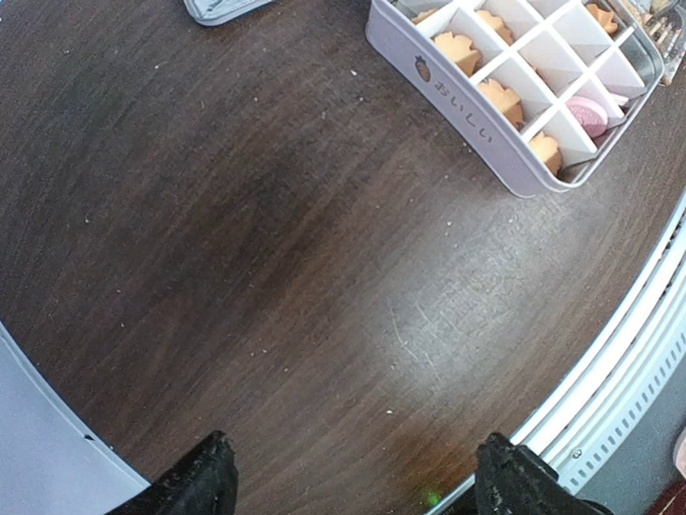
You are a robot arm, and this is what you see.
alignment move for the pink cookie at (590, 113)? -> Centering the claw on the pink cookie at (590, 113) means moving it 162 mm right and 103 mm up.
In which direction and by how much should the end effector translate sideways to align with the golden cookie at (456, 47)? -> The lateral shift required before the jaws line up with the golden cookie at (456, 47) is 65 mm right.
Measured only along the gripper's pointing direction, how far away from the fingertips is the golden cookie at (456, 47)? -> The remaining forward travel before the fingers are even with the golden cookie at (456, 47) is 182 mm.
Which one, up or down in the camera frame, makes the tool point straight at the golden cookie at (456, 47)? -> For the fingers to point right at the golden cookie at (456, 47), the wrist-cam view says move up.
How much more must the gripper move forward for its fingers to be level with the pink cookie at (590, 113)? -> Ignoring sideways offset, the pink cookie at (590, 113) is ahead of the fingertips along the gripper's pointing direction by 163 mm.
